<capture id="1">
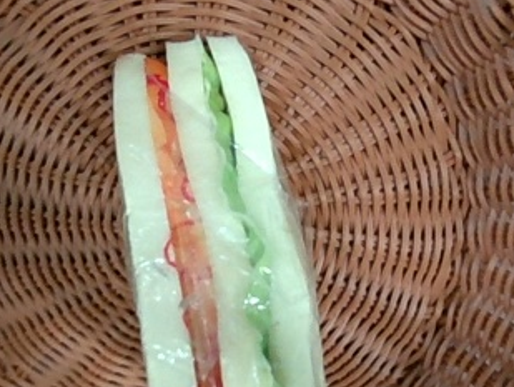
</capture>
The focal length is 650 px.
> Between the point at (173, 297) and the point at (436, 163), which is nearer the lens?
The point at (173, 297)
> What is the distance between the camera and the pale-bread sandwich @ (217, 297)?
0.173 m
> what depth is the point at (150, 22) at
0.244 m
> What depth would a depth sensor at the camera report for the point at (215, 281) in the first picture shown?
0.175 m
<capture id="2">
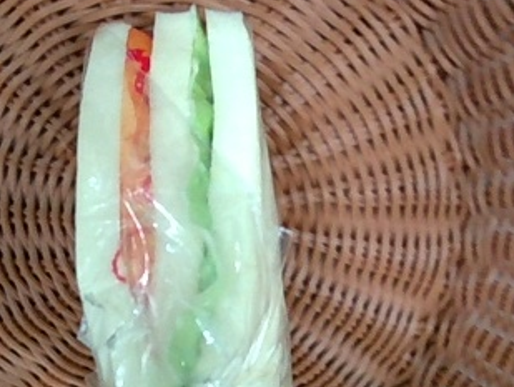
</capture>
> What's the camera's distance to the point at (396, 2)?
0.223 m
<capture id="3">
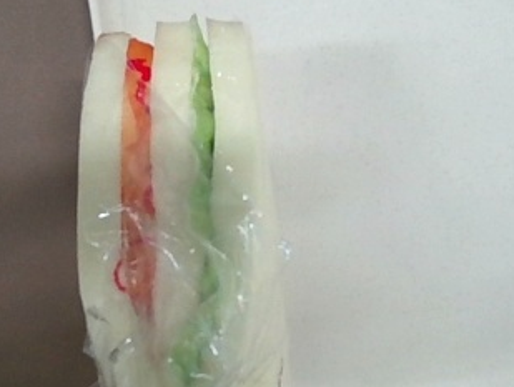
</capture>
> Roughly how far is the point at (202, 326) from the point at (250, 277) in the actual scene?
0.019 m
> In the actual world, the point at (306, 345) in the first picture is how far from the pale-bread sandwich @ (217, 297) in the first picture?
0.028 m
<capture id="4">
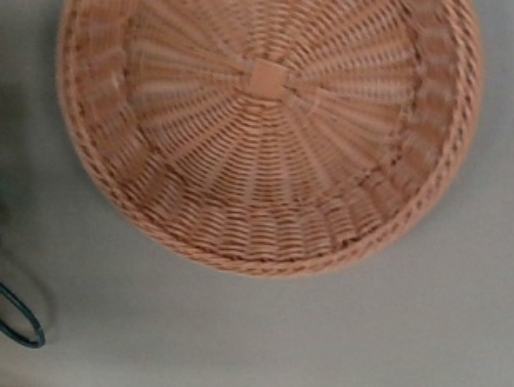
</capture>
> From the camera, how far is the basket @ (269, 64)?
0.482 m
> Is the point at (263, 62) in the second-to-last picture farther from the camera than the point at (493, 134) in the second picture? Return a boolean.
True
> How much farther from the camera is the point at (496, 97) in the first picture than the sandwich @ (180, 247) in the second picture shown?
0.076 m
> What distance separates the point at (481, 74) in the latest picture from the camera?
0.427 m
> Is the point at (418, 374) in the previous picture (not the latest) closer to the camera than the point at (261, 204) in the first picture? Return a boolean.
False
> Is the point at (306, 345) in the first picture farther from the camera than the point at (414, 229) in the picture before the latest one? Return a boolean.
False
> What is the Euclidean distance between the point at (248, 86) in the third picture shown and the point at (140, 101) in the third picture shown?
0.031 m
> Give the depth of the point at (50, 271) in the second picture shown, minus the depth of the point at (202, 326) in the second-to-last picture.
0.079 m
